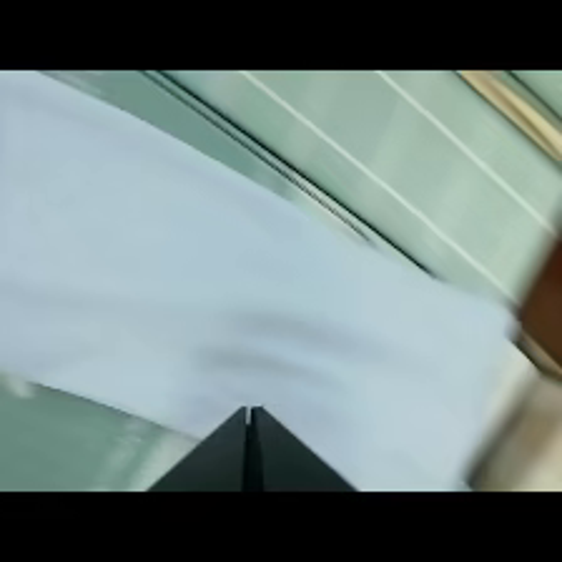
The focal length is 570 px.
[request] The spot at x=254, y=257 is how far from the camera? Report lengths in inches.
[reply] 16.3
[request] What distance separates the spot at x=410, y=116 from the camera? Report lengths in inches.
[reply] 15.9
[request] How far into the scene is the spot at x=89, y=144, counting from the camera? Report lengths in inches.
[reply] 15.0
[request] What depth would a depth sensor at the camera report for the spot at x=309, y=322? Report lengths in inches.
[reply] 17.1
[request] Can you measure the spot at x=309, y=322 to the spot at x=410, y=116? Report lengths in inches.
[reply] 6.4
